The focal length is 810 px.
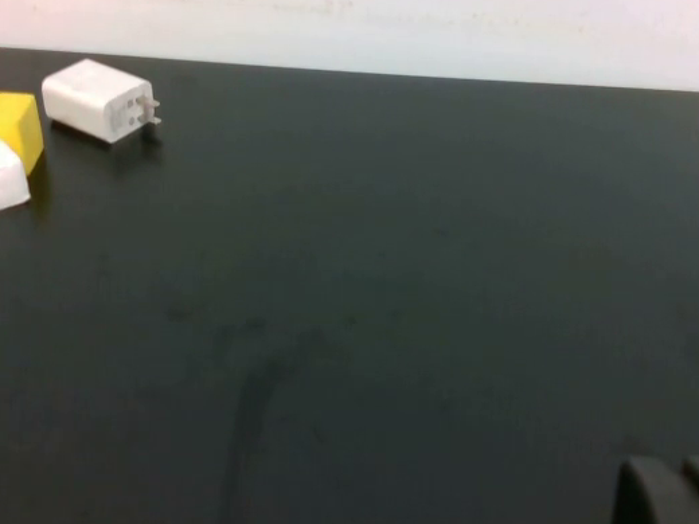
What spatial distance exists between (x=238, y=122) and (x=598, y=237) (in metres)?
0.248

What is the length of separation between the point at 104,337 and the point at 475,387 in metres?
0.176

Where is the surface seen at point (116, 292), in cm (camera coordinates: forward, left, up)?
(41.1, 11.7, -1.5)

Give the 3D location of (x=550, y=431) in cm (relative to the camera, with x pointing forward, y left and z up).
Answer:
(36.3, -9.0, -7.6)

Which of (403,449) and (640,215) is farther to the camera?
(640,215)

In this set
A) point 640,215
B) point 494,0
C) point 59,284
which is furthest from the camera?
point 494,0

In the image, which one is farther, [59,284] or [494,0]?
[494,0]

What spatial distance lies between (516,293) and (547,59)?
0.917 ft

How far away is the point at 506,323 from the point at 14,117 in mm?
297

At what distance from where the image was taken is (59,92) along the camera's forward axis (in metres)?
0.518

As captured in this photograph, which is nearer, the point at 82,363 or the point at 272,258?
the point at 82,363

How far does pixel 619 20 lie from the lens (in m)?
0.632

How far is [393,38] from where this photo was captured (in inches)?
24.96

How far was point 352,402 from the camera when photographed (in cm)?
36.6

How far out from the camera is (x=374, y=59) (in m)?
0.644

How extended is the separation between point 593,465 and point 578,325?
0.092 metres

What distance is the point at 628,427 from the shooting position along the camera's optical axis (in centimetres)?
36.9

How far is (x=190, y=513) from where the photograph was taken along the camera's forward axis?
1.027 feet

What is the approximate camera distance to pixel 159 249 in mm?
442

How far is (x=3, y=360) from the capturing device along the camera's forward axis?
368 millimetres

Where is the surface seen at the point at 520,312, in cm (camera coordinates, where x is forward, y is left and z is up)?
(42.7, -9.0, -2.7)

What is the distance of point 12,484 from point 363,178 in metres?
0.284

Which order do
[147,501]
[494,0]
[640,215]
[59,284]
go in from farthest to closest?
[494,0]
[640,215]
[59,284]
[147,501]
